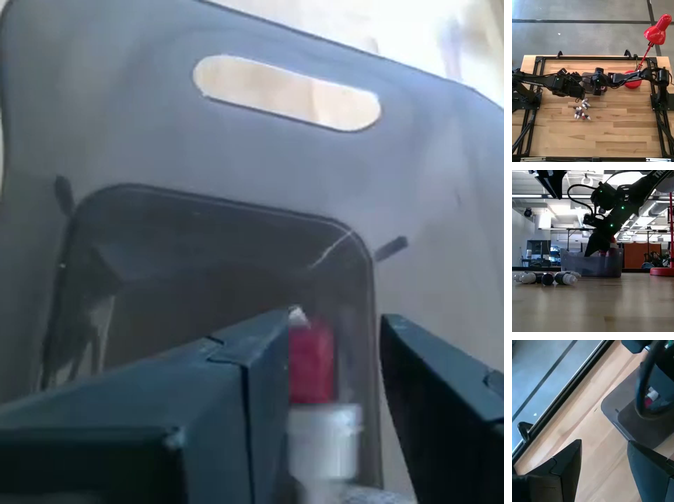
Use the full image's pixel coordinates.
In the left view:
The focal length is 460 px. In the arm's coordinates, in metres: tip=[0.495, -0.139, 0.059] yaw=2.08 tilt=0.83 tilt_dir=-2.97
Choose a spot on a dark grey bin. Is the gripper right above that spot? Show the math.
Dark grey bin: pixel (259, 210)
Where the gripper would land: (266, 370)
Gap right in the picture ≈ -0.007 m
Gap up in the picture ≈ 0.062 m
Picture right, in the arm's axes = (cos(yaw), sin(yaw)) = (cos(2.08), sin(2.08)) = (-0.487, 0.873)
Picture up, in the arm's axes = (-sin(yaw), cos(yaw)) = (-0.873, -0.487)
Move = gap right × picture right + gap up × picture up = -0.007 × (-0.487, 0.873) + 0.062 × (-0.873, -0.487) = (-0.051, -0.036) m
New position = tip + move = (0.495, -0.139) + (-0.051, -0.036) = (0.444, -0.175) m
Distance to move = √((-0.051)² + (-0.036)²) = 0.062 m
Lined up (within 0.02 m)? 0.062 ≥ 0.02, so no
